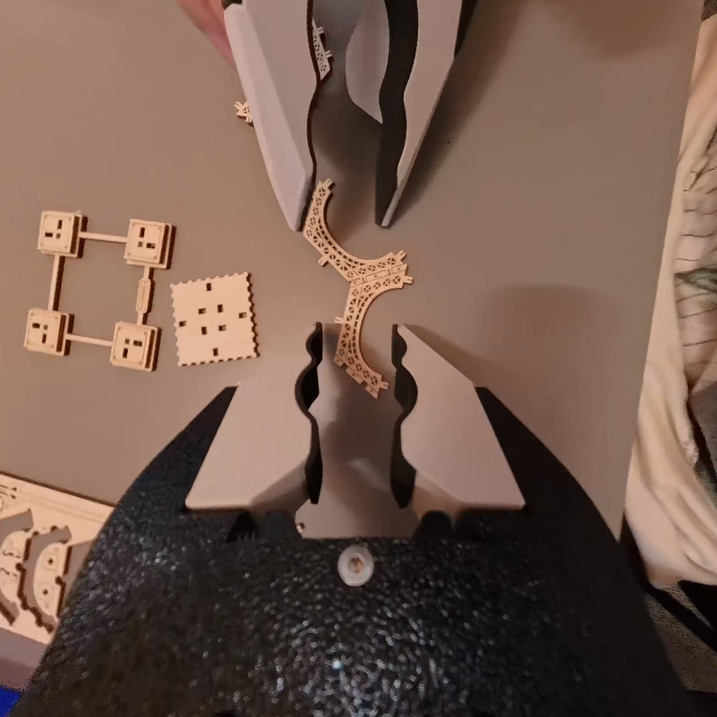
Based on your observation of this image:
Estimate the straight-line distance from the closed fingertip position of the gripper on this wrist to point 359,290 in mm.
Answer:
21

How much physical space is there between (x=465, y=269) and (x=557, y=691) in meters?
0.145

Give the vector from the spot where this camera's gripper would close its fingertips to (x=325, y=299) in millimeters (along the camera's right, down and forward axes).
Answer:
(-18, -17, 9)

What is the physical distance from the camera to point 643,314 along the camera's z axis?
0.140 m

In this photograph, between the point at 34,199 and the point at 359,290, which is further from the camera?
the point at 34,199

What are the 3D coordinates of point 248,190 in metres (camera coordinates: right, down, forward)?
(-0.061, -0.093, 0.167)

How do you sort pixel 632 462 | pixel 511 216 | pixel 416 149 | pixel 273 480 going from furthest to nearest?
pixel 632 462 > pixel 511 216 > pixel 416 149 > pixel 273 480

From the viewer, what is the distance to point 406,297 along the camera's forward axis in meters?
0.155

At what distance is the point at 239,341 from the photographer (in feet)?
0.540

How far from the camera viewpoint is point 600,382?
5.59 inches

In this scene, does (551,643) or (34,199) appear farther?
(34,199)

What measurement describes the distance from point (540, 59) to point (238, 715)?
0.242m

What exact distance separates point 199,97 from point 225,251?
0.090m

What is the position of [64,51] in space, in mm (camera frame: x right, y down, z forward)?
(-179, -186, 183)

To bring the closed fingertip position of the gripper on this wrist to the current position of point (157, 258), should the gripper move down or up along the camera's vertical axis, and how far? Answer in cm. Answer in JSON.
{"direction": "up", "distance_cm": 4.1}

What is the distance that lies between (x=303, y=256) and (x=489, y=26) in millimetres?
146

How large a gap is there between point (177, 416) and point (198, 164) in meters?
0.144

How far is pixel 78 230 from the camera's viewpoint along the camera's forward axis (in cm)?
17.7

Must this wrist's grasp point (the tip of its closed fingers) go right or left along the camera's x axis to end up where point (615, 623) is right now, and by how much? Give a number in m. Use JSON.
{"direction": "right", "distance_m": 0.040}

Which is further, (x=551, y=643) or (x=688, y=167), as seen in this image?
(x=688, y=167)

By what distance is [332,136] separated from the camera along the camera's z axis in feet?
0.527

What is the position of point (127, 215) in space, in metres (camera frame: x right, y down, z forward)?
(-0.135, -0.084, 0.177)

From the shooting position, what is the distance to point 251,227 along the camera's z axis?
0.547 feet

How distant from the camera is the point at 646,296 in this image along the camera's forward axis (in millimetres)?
140

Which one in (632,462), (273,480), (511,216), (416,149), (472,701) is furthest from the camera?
(632,462)

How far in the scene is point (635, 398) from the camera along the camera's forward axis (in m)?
0.140

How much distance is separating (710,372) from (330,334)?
0.192 m
